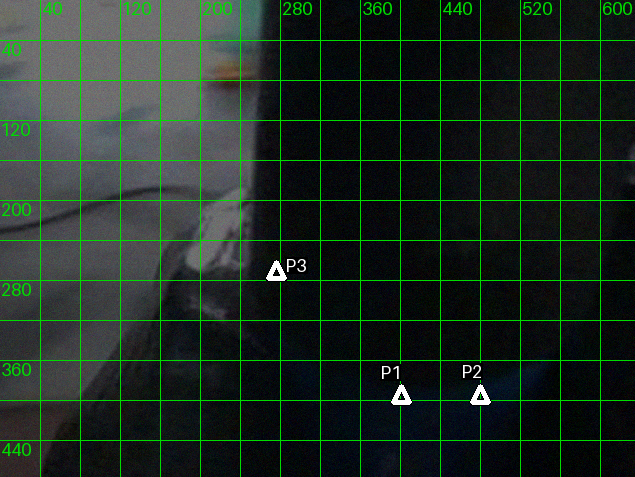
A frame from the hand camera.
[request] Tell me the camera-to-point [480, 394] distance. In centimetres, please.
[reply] 6.5 centimetres
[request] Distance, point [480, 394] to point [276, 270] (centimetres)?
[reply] 1.6 centimetres
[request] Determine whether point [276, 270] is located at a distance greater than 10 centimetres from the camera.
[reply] No
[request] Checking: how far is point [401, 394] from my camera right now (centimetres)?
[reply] 6.4 centimetres
